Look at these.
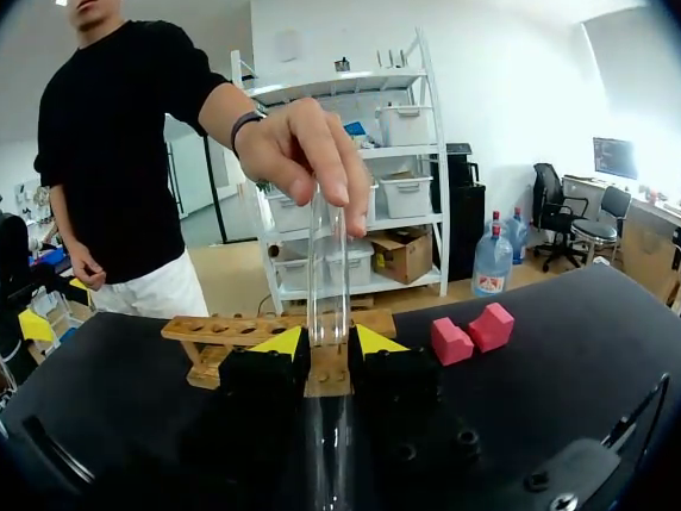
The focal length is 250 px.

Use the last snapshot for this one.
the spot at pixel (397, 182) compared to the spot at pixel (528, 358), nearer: the spot at pixel (528, 358)
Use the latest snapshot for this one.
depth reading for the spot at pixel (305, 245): 1.77 m
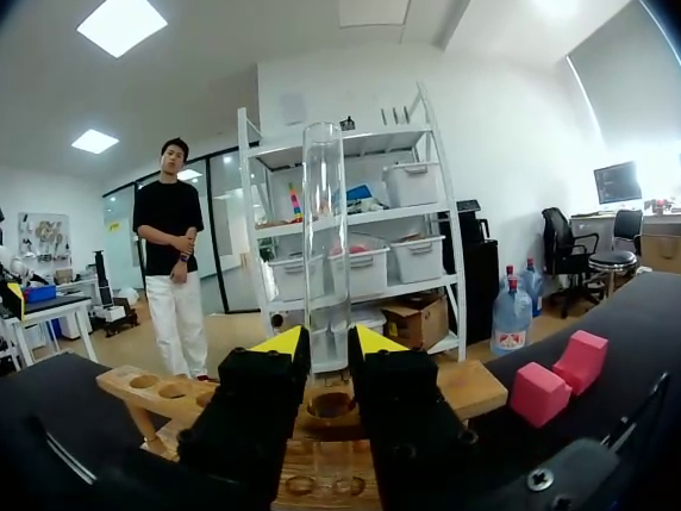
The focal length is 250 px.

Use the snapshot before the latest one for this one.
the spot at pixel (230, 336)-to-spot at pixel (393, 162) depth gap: 1.55 m
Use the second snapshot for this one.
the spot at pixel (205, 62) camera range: 1.55 m
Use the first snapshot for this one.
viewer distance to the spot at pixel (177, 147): 3.04 m
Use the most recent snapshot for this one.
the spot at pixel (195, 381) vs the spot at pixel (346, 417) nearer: the spot at pixel (346, 417)
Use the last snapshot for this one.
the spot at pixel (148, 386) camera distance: 0.11 m
